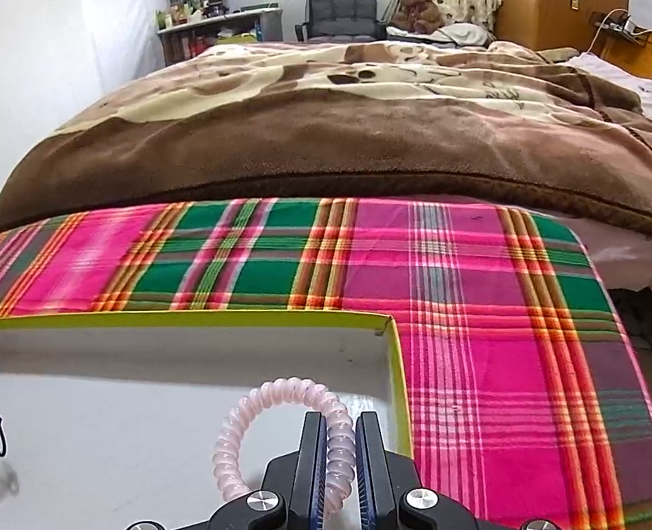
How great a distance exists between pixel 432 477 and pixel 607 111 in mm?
1149

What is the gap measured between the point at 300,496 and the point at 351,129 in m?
0.61

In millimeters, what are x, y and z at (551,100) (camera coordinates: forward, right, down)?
(841, 584, -465)

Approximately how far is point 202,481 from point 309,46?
5.715 feet

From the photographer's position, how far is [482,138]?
1.958 ft

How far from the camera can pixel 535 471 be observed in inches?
5.20

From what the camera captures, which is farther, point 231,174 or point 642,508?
point 231,174

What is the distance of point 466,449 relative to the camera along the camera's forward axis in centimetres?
14.6

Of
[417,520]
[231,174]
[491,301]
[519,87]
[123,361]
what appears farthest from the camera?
[519,87]

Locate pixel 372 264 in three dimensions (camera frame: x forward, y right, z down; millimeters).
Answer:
(244, 29, 0)

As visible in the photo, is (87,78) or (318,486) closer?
(318,486)

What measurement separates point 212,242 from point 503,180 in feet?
1.51

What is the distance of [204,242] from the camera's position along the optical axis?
0.912ft

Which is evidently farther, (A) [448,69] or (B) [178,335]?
(A) [448,69]

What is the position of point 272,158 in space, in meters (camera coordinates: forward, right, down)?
(0.595, -0.084, -0.169)

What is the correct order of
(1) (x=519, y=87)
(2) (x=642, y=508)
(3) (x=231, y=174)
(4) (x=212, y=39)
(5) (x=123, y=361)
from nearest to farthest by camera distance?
(2) (x=642, y=508) → (5) (x=123, y=361) → (3) (x=231, y=174) → (1) (x=519, y=87) → (4) (x=212, y=39)

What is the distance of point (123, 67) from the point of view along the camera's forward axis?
5.984 feet

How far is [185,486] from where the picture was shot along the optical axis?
0.450ft

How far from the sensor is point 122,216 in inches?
12.88

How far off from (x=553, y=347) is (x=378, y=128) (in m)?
0.52

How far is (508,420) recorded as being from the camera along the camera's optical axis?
0.505ft

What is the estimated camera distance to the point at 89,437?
0.509ft

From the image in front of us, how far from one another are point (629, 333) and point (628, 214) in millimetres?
454
